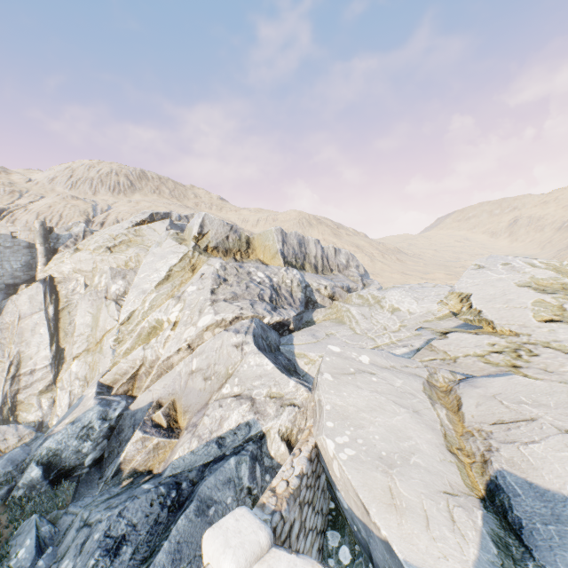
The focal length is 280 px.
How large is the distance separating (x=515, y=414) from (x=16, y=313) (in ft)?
119

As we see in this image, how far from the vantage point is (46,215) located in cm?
6006

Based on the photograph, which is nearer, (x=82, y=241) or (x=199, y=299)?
(x=199, y=299)

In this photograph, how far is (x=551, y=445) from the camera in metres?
4.23

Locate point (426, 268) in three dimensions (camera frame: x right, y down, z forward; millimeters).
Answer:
(30846, -3363, 61500)

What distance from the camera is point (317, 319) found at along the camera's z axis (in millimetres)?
17859

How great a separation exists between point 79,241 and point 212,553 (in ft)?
118

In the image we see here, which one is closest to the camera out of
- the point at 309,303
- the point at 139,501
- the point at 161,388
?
the point at 139,501

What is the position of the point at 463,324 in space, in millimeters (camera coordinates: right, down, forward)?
(6729, 1512, 10633)

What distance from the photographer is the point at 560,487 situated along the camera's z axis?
381 cm

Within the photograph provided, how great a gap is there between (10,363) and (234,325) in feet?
86.3

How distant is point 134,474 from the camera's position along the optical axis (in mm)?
8367

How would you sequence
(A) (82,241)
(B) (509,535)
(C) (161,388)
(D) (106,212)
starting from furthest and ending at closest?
(D) (106,212), (A) (82,241), (C) (161,388), (B) (509,535)

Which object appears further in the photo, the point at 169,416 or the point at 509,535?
the point at 169,416

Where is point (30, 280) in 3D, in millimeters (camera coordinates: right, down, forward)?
(-25832, -317, 28953)

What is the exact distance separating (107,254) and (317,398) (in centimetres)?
2857

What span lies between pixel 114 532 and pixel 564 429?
807cm

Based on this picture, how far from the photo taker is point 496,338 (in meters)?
8.68

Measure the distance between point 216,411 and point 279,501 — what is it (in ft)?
13.3

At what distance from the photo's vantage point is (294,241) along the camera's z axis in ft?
83.0

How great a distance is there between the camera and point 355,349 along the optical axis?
8031 mm

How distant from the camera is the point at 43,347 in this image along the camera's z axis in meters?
25.1

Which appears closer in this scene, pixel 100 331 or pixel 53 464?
pixel 53 464
